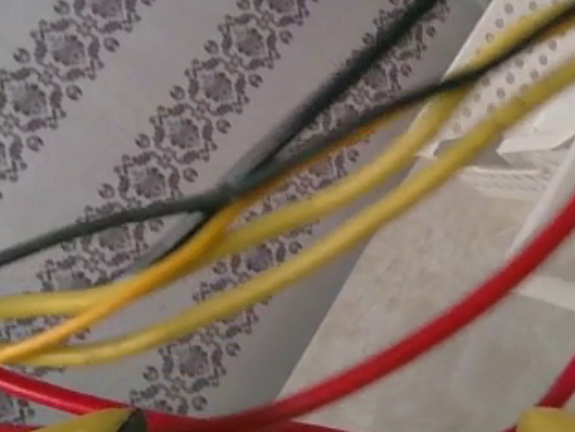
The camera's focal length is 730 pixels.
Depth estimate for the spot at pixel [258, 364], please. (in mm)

740mm.

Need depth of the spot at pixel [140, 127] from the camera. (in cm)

70.9cm.

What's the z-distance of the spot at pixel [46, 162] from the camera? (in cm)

68.1cm.

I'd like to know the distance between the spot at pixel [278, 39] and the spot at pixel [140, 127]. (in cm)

17.4cm.

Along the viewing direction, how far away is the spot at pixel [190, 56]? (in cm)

72.7cm.

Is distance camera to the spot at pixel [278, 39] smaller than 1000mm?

Yes.

